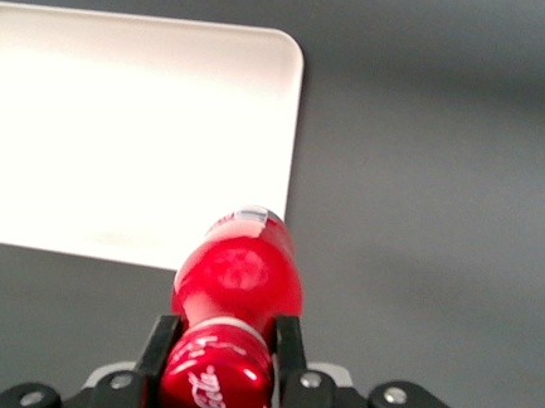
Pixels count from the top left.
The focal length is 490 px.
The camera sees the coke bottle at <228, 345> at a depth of 0.117 m.
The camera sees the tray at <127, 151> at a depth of 0.514 m.
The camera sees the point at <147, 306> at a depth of 0.527 m.
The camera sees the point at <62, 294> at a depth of 0.530 m.
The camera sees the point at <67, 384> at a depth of 0.538 m.
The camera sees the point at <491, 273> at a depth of 0.507 m.
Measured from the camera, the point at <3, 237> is 0.529 m away.
